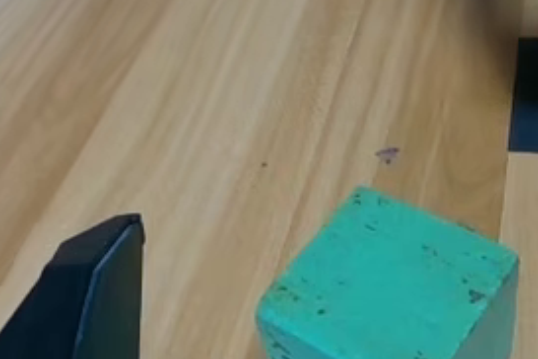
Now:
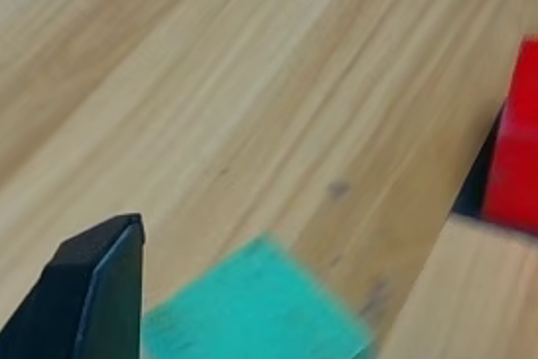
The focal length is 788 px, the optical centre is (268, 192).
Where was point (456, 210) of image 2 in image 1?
[513, 143]
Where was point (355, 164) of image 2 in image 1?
[396, 127]
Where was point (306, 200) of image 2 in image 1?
[359, 170]
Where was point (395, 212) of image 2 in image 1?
[453, 160]
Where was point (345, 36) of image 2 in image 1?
[339, 16]
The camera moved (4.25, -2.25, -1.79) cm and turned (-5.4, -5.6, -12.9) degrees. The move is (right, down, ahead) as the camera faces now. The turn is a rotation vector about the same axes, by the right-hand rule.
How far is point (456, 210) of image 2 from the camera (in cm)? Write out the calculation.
Match in image 1: (513, 143)
Lens distortion: small
With the camera's turn undone = (513, 143) rotated by (5.4, 5.6, 12.9) degrees = (616, 133)
Disparity in x = 616 - 456 = 160 px
Pixels from centre = 616 - 268 = 348 px
Depth = (focal length × move right - pixels from centre × move ahead) / disparity = (788 × 4.25 - 348 × (-1.79)) / 160 = (3349 - (-622.92)) / 160 = 3971.92 / 160 = 24.8 cm
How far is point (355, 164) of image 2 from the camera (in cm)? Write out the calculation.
Match in image 1: (396, 127)
Lens distortion: small
With the camera's turn undone = (396, 127) rotated by (5.4, 5.6, 12.9) degrees = (498, 90)
Disparity in x = 498 - 355 = 143 px
Pixels from centre = 498 - 268 = 230 px
Depth = (focal length × move right - pixels from centre × move ahead) / disparity = (788 × 4.25 - 230 × (-1.79)) / 143 = (3349 - (-411.7)) / 143 = 3760.7 / 143 = 26.3 cm
